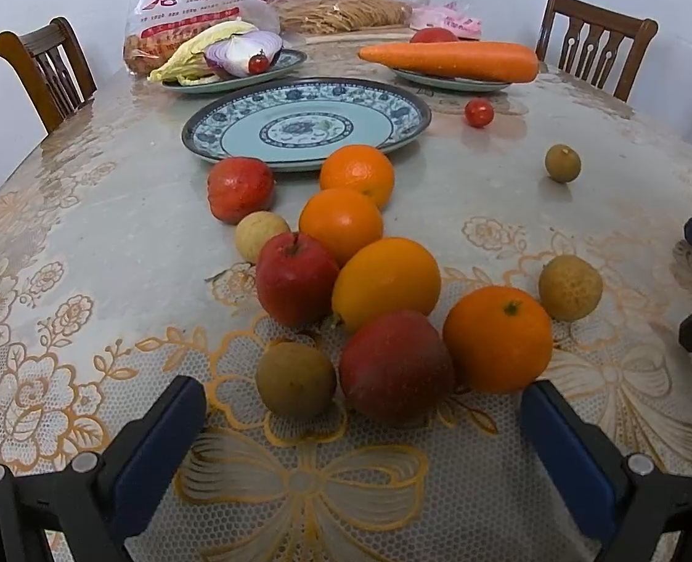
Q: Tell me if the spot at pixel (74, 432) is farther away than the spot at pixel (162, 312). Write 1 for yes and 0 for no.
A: 0
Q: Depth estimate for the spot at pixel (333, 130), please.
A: 0.252 m
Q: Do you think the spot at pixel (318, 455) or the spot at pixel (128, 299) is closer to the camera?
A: the spot at pixel (318, 455)
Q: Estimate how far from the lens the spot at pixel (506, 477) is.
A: 0.095 m
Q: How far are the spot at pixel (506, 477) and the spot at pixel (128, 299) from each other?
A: 0.162 m
